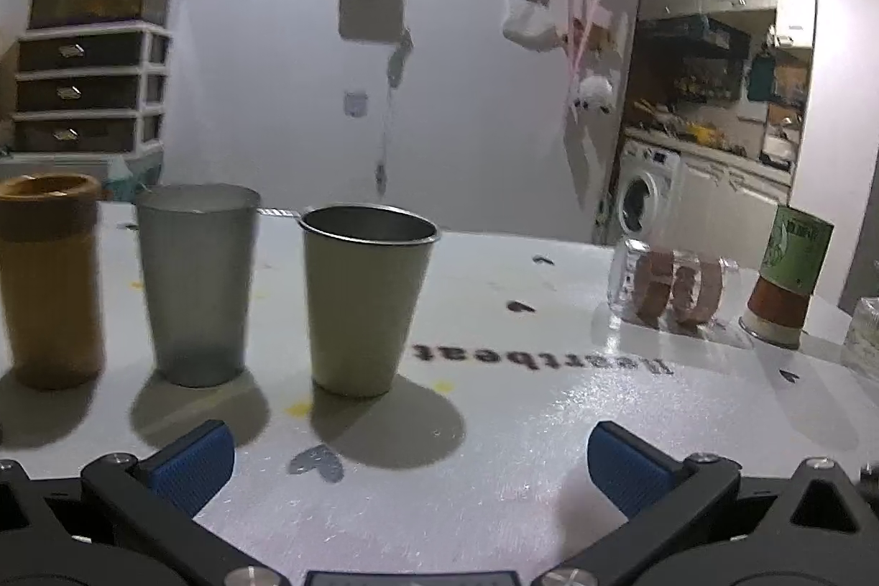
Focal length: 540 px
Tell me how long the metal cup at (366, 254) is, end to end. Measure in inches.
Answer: Approx. 4.8 in
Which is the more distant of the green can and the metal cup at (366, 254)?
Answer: The green can
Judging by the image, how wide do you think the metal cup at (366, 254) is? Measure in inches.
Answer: Approx. 2.5 in
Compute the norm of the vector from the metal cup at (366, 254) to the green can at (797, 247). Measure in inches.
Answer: Approx. 18.4 in
